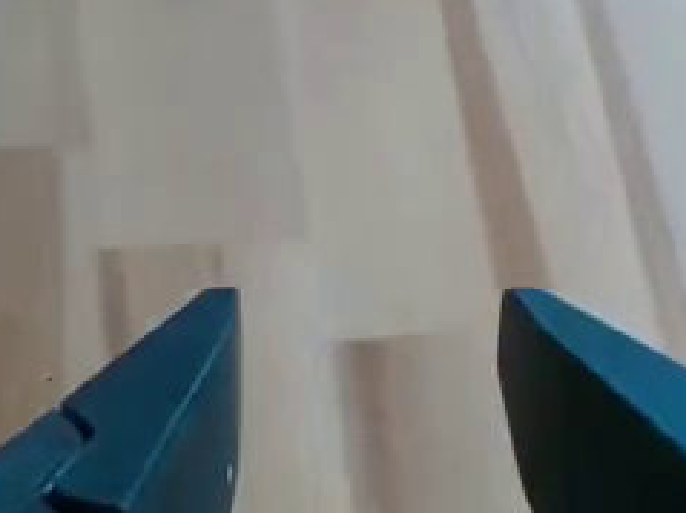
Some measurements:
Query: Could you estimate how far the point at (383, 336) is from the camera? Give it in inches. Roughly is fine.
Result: 8 inches
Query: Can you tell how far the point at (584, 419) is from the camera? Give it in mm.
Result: 86 millimeters
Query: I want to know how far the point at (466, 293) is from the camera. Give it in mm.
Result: 212 millimeters
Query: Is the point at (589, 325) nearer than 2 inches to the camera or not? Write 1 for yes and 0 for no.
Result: 0
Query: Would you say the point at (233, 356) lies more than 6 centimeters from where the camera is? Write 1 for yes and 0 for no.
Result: 1
